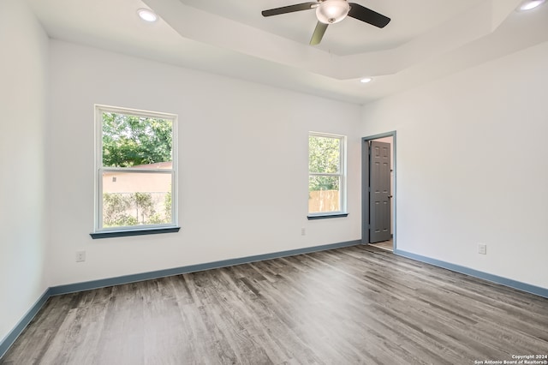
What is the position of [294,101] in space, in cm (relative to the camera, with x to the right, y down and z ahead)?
(36, -139, 432)

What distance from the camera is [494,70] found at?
3.17 metres

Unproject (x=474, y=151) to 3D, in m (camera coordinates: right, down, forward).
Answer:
(2.69, -0.42, 3.38)

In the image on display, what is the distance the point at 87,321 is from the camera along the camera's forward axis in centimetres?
226

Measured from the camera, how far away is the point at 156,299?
105 inches

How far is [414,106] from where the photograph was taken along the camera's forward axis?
4.11 meters

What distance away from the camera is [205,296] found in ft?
9.01

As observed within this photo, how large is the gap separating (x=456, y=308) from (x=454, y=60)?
288 centimetres

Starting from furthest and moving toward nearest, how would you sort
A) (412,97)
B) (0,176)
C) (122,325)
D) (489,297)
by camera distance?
1. (412,97)
2. (489,297)
3. (122,325)
4. (0,176)

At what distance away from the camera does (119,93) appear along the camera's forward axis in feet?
10.0

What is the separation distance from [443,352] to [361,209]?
3394 mm

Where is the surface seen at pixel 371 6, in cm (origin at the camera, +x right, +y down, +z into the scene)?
(102, -184, 263)

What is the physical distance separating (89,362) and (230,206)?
2287mm

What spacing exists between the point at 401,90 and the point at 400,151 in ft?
3.33

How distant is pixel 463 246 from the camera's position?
3504 mm

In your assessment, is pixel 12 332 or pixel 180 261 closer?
pixel 12 332

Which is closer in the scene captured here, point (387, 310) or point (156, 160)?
point (387, 310)

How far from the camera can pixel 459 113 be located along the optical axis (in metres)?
3.54

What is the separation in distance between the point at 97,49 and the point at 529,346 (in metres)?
4.99

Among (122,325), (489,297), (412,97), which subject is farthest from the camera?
(412,97)

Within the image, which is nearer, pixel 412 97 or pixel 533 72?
pixel 533 72

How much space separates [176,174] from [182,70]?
1.41 m

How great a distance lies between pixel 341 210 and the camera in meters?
4.98
